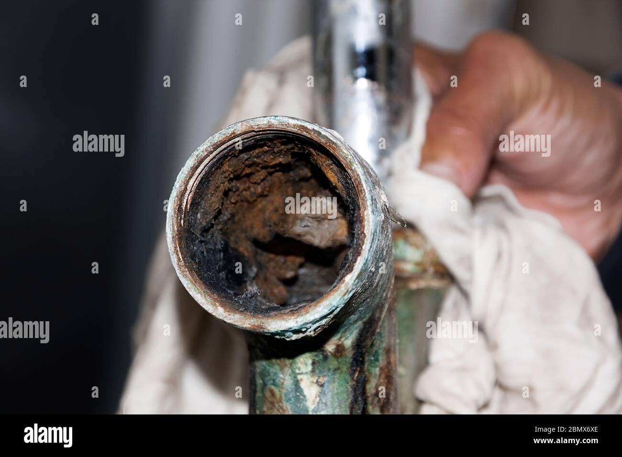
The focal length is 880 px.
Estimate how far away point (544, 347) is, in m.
0.248
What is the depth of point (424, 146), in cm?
26.6
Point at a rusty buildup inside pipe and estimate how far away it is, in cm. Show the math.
Position in the image: (264, 226)
Edges: (237, 307), (306, 138)
Size in the image = sqrt((306 - 237)^2 + (307 - 138)^2) = 183 px
True size ≈ 4.2 cm
Depth = focal length * true size / size in the image = 880 * 4.2 / 183 = 20.2 cm
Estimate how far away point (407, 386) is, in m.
0.241
